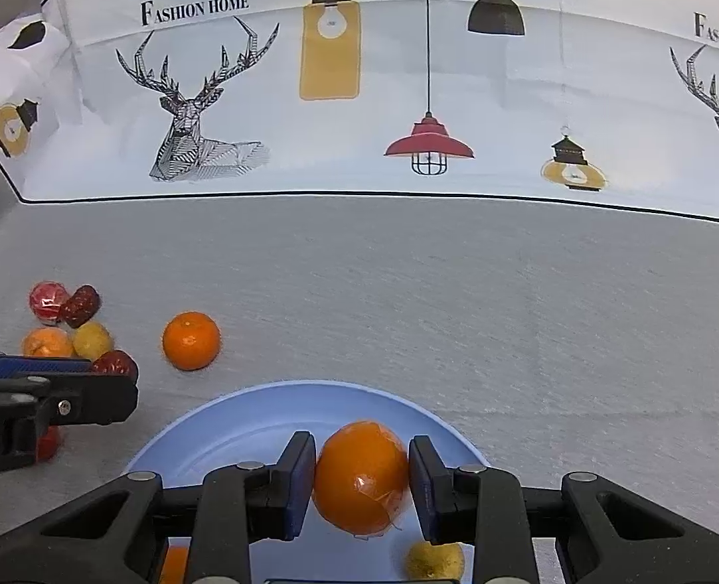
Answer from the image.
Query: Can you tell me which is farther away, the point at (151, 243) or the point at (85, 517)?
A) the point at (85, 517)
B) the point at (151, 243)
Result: B
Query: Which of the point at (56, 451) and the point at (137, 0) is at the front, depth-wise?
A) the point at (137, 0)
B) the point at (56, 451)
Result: B
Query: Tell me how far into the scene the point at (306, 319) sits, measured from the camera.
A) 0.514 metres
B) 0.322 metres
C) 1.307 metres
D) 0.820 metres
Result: B
